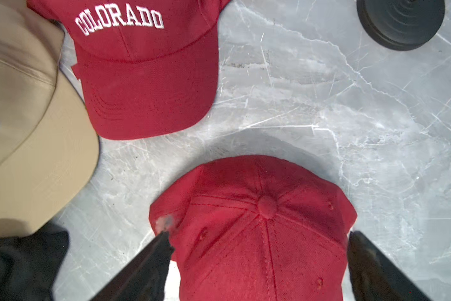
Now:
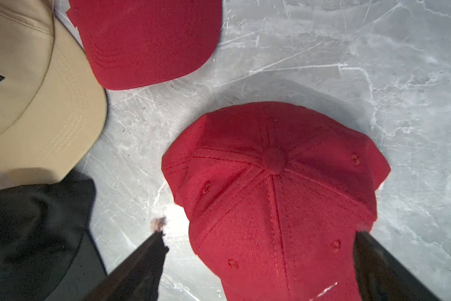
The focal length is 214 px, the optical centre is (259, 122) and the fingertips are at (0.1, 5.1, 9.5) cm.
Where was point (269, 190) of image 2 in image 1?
[263, 233]
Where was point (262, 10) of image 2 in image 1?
[251, 80]
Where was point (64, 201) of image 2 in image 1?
[34, 256]
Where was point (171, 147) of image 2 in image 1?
[162, 196]
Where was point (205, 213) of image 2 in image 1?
[202, 258]
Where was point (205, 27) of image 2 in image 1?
[204, 90]
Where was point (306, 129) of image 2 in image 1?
[291, 179]
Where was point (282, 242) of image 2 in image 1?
[274, 282]
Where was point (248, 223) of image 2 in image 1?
[244, 265]
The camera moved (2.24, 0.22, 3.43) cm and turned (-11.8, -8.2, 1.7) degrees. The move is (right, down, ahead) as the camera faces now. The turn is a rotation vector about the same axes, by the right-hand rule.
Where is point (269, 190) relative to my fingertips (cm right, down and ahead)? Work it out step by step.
Match in image 1: (263, 233)
Lens distortion: small
Without the rotation = (263, 233) rotated by (11.8, 8.2, -1.7) degrees = (295, 182)
Parallax in x = 295 - 269 = 26 px
Pixels from centre = 295 - 259 = 36 px
Depth = (focal length * move right - pixels from centre * move ahead) / parallax = (214 * 2.24 - 36 * 3.43) / 26 = (479.36 - 123.48) / 26 = 355.88 / 26 = 13.7 cm
Right of the camera: about 0.7 cm
Down from the camera: about 4.0 cm
From the fingertips = (right, down, depth) - fingertips = (0.7, 4.0, 13.7) - (0.1, 5.1, 9.5) = (0.6, -1.1, 4.2) cm
Between the fingers? no
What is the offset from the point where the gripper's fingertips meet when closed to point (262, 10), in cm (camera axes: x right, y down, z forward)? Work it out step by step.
Match in image 1: (251, 80)
Lens distortion: small, but non-square pixels can throw off triangulation
Estimated depth: about 22.1 cm
Right of the camera: about 0.3 cm
Down from the camera: about -10.7 cm
From the fingertips = (right, down, depth) - fingertips = (0.3, -10.7, 22.1) - (0.1, 5.1, 9.5) = (0.2, -15.8, 12.6) cm
Between the fingers? no
